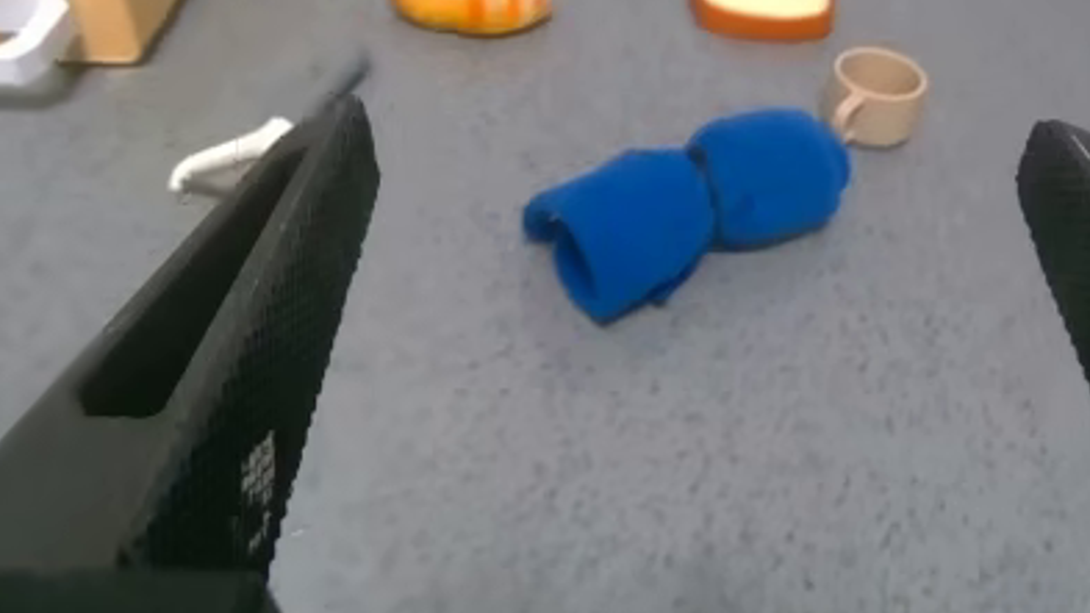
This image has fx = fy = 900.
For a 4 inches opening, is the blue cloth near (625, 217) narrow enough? yes
